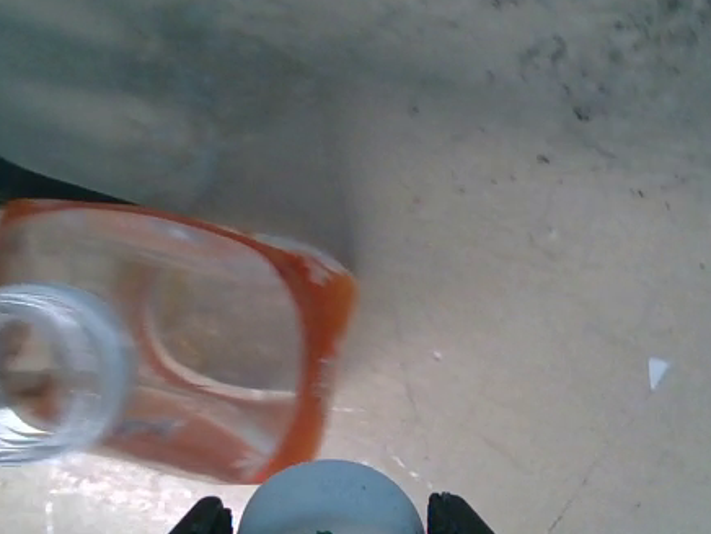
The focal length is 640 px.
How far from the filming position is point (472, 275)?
0.29 meters

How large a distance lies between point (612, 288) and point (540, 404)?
0.200 ft

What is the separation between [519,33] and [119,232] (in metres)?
0.22

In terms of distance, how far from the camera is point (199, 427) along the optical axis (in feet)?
0.48

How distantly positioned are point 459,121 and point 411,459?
0.15 metres

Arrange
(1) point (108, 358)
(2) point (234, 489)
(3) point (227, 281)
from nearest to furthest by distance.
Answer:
(1) point (108, 358) < (3) point (227, 281) < (2) point (234, 489)

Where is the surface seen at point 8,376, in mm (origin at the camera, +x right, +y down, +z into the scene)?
(-58, 18, 103)

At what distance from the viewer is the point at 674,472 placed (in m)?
0.29

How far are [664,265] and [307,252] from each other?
0.16 metres

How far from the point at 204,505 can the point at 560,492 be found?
0.24 meters

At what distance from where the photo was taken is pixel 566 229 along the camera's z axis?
0.29 meters

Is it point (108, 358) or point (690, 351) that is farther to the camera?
point (690, 351)

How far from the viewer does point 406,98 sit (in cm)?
29.6

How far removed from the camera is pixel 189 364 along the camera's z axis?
148 mm

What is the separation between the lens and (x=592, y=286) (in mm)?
291

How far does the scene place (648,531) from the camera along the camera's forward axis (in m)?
0.29

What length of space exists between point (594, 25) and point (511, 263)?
0.11 meters

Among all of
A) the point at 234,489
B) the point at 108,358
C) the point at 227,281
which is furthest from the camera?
the point at 234,489

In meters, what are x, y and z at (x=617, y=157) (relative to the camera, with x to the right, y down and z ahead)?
(0.116, -0.048, 0.293)

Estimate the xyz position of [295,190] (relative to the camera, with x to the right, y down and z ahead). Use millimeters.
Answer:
(-28, -35, 296)

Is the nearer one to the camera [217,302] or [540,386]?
[217,302]

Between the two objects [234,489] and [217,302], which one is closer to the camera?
[217,302]

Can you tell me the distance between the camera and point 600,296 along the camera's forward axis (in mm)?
291
